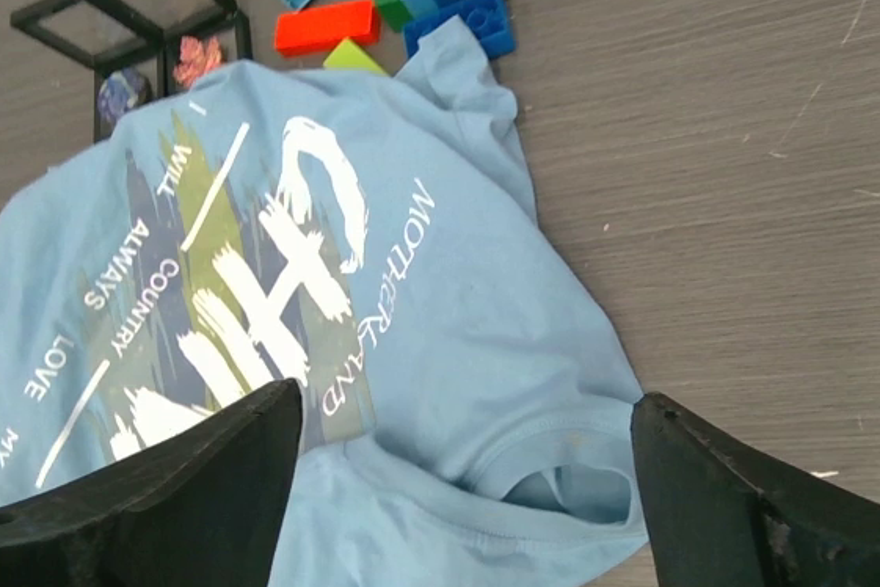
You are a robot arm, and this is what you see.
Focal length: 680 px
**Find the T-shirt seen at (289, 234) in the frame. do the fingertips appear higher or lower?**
lower

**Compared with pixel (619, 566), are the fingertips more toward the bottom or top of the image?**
top

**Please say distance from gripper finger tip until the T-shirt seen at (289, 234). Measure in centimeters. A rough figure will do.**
roughly 33 cm

